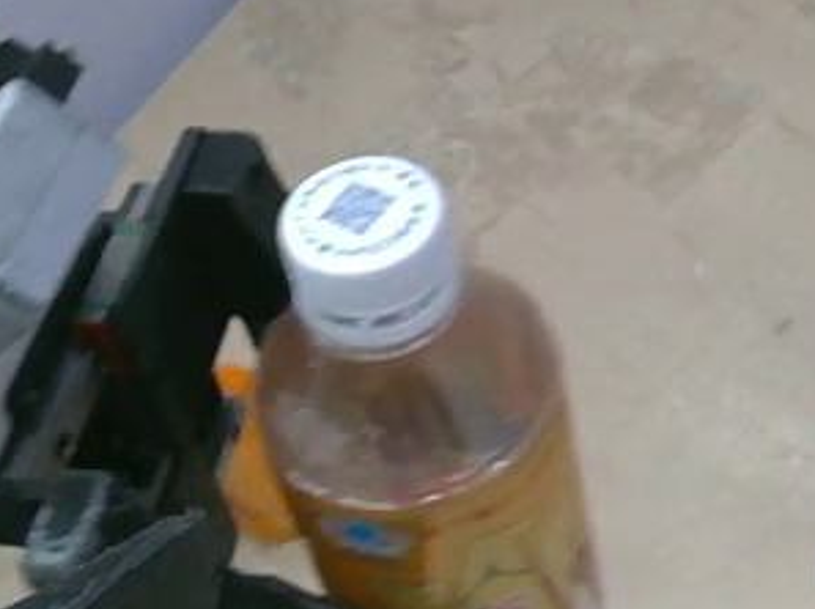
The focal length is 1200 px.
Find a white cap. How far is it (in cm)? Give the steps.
Location: (369, 237)
Endpoints: (351, 160), (394, 349)
Span in the image = √((394 - 351)² + (349 - 160)²) = 194 px
Real span ≈ 3.6 cm
Distance from the camera = focal length · real span / span in the image = 1200 · 3.6 / 194 = 22.3 cm
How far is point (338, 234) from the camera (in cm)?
21.1
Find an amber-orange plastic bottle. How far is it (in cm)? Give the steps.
Location: (410, 393)
Endpoints: (295, 509), (564, 398)
Span in the image = √((564 - 295)² + (509 - 398)²) = 291 px
Real span ≈ 5.9 cm
Distance from the camera = focal length · real span / span in the image = 1200 · 5.9 / 291 = 24.3 cm
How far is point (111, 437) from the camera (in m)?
0.26
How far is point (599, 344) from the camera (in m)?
0.58
